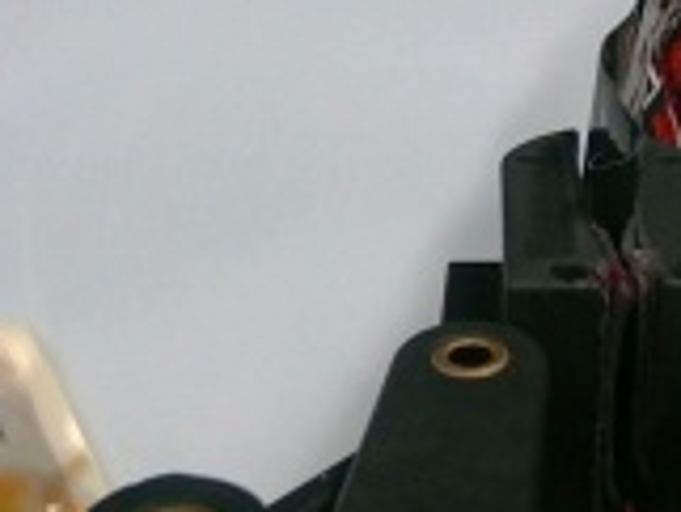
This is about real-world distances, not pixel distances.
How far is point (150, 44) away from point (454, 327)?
0.398 m

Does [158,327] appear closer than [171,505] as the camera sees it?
No

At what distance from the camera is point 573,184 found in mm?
99

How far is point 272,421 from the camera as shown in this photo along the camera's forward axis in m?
0.279

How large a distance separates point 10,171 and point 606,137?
1.028 ft

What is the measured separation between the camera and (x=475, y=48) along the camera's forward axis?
16.97 inches

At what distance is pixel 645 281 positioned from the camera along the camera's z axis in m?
0.080

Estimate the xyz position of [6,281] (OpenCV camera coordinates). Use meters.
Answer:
(-0.109, 0.007, 0.331)

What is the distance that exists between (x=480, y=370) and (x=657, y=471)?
23 mm

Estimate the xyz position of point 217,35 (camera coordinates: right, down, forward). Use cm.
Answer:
(-5.8, -10.7, 45.3)

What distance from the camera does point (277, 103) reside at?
40.6cm

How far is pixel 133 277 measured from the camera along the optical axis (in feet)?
1.081

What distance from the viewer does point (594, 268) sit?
0.081 m

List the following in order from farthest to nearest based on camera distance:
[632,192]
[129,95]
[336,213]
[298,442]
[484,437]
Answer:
[129,95], [336,213], [298,442], [632,192], [484,437]

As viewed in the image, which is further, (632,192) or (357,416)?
(357,416)

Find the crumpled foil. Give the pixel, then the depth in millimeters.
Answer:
[653, 57], 118 millimeters

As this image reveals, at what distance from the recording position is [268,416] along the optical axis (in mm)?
281

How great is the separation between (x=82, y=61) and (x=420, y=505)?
1.356 feet
